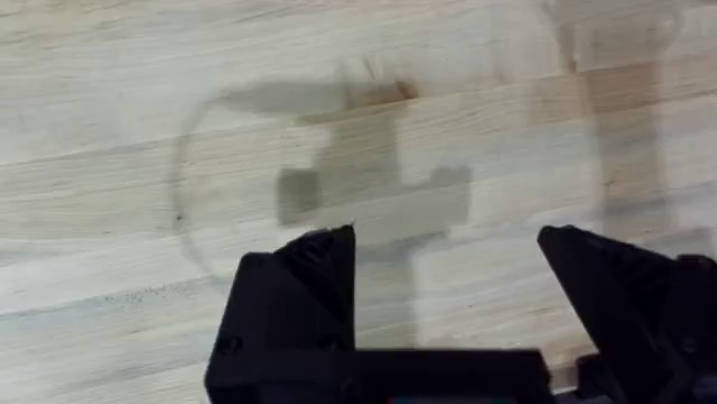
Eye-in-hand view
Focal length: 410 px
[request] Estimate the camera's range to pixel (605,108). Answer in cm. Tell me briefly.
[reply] Pixel (605,108) appears at a camera distance of 42.4 cm.
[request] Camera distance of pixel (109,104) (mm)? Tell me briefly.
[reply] Pixel (109,104) is at a depth of 373 mm.
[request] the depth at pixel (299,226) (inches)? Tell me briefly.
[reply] Along the camera's viewing axis, pixel (299,226) is 16.2 in out.
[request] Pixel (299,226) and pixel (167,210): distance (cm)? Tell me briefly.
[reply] Measured point to point, pixel (299,226) and pixel (167,210) are 12.8 cm apart.
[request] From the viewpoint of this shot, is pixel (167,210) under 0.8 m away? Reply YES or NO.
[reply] YES.
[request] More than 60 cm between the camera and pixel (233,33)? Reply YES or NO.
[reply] NO.
